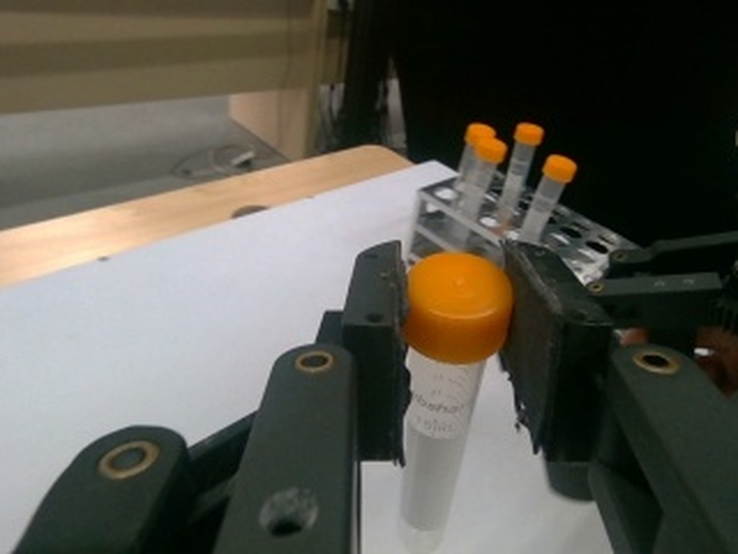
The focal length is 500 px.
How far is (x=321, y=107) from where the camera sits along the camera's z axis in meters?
1.851

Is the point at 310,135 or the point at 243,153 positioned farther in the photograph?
the point at 243,153

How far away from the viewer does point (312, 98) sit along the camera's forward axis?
5.885 feet

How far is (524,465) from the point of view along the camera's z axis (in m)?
0.300

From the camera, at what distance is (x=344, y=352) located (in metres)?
0.076

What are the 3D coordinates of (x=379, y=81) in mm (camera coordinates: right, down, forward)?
(34, -589, 1513)

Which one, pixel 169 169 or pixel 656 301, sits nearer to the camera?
pixel 656 301

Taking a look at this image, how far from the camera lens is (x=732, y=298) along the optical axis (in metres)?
0.176

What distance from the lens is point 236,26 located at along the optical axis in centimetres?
150.5

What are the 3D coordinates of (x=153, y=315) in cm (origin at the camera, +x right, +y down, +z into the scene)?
(-14.9, 2.6, 35.7)

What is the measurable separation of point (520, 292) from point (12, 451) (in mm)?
286

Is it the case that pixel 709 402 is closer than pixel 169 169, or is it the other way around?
pixel 709 402

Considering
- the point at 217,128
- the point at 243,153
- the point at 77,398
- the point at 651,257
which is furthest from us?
the point at 217,128

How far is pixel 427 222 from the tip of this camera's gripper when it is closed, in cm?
31.7

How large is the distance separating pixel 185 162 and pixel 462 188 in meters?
1.792

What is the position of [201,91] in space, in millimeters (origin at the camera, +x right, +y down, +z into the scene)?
(-508, -567, 1560)

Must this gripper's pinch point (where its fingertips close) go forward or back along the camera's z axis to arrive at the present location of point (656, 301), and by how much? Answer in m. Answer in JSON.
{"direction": "forward", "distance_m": 0.067}

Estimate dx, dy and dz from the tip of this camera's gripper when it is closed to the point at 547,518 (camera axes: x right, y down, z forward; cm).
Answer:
(8.4, 13.4, 16.5)

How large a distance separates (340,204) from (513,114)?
0.847 meters

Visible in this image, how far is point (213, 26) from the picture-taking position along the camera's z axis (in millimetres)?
1468

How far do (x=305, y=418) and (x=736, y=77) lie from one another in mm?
1019

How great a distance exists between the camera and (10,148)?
1.852 m

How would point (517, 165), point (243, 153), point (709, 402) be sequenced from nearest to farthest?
point (709, 402) < point (517, 165) < point (243, 153)

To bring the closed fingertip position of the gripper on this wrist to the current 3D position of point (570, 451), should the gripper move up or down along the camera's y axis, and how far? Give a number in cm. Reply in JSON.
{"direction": "down", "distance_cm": 2.7}

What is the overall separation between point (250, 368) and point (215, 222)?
0.209 metres

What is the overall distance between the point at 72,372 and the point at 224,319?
0.096 m

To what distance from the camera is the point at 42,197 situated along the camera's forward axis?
164.4 centimetres
